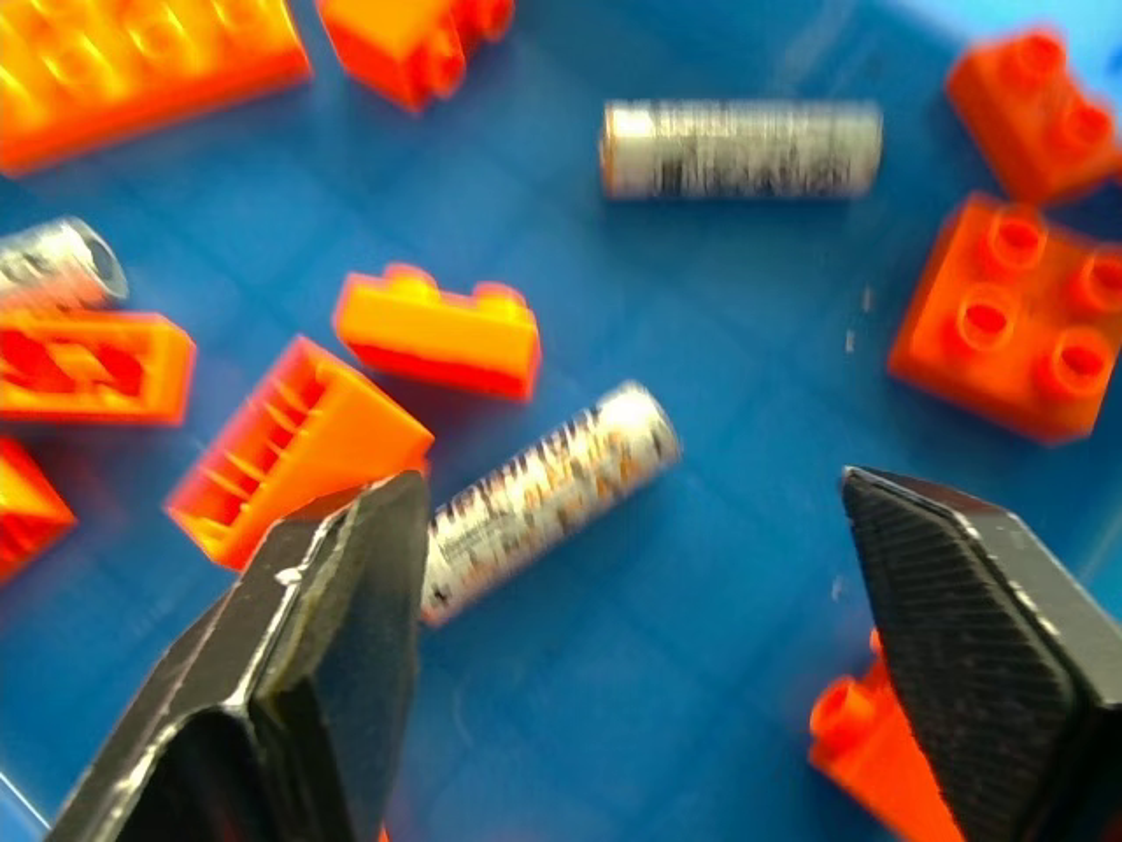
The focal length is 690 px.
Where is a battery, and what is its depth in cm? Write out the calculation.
Position in the image: (617, 446)
Edge pixels: (507, 462), (560, 540)
Apparent size = √((560 - 507)² + (540 - 462)²) = 94 px
True size ≈ 1.5 cm
Distance = focal length · true size / apparent size = 690 · 1.5 / 94 = 11.0 cm
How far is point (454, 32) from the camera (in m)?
0.129
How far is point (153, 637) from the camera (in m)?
0.109
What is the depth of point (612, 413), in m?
0.110
